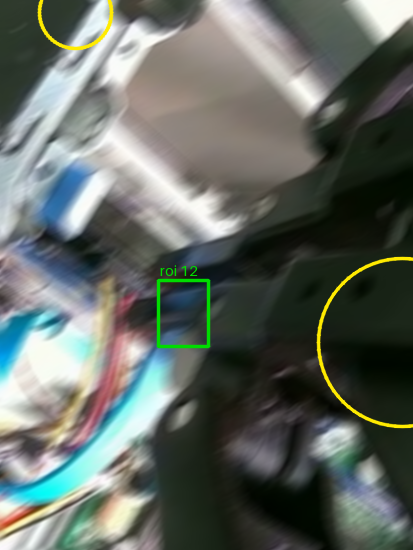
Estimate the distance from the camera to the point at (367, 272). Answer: The camera is 0.083 metres from the point at (367, 272).
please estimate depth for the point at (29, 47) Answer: About 0.145 metres from the camera.
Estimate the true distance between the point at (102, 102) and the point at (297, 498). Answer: 0.112 metres or so.
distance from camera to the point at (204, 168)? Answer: Depth: 0.348 metres.
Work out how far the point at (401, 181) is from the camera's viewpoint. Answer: Roughly 0.092 metres.
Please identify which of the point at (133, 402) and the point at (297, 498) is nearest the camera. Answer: The point at (297, 498), I think.
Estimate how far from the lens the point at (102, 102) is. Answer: The camera is 0.175 metres from the point at (102, 102).
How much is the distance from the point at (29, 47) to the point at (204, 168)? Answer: Approximately 0.206 metres.
